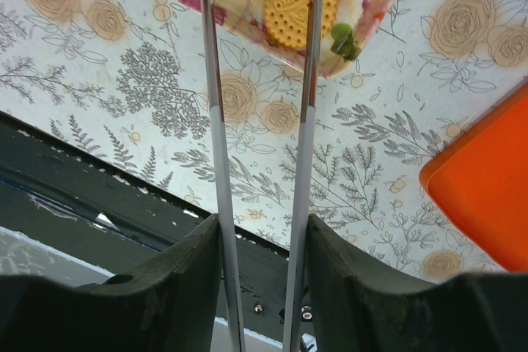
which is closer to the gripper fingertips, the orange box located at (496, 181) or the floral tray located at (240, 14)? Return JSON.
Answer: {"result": "floral tray"}
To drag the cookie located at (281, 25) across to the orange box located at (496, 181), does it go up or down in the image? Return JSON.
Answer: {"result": "down"}
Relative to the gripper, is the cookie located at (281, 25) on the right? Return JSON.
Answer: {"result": true}
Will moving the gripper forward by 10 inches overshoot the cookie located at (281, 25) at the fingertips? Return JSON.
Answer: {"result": true}
